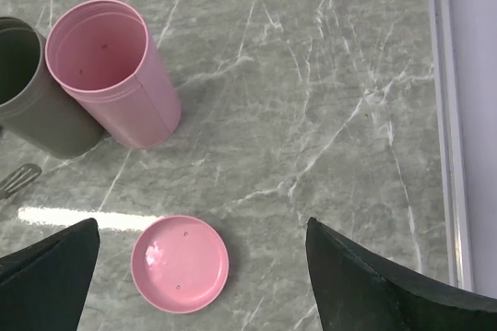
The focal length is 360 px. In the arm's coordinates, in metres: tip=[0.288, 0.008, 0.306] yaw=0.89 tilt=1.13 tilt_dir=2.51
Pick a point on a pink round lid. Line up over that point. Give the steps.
Pink round lid: pixel (180, 254)
Spot straight below the gripper: (240, 261)
Offset right in the picture: about -0.070 m
Offset up in the picture: about 0.007 m
Picture right, in the arm's axes = (cos(yaw), sin(yaw)) = (cos(0.89), sin(0.89)) = (0.629, 0.777)
Picture up, in the arm's axes = (-sin(yaw), cos(yaw)) = (-0.777, 0.629)
Move = offset right * picture right + offset up * picture up = -0.070 * (0.629, 0.777) + 0.007 * (-0.777, 0.629) = (-0.049, -0.050) m
Target = tip + move = (0.288, 0.008) + (-0.049, -0.050) = (0.239, -0.042) m
Distance to move = sqrt((-0.049)^2 + (-0.050)^2) = 0.070 m
Lined up already (within 0.02 m)? 0.070 >= 0.02, so no
